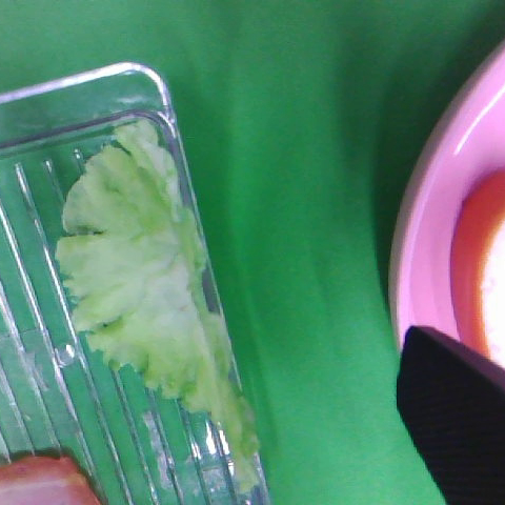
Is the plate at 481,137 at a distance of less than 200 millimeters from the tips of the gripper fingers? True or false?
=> true
